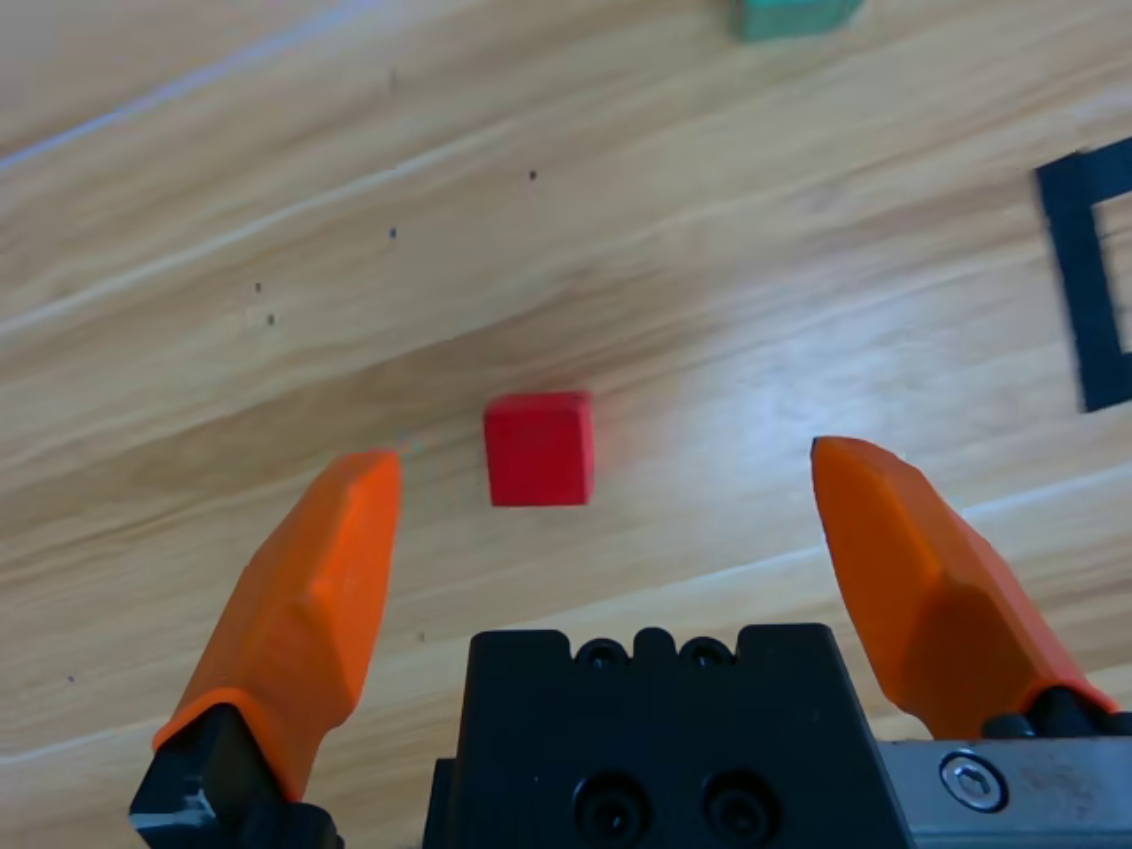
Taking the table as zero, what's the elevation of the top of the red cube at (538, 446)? 1.7 inches
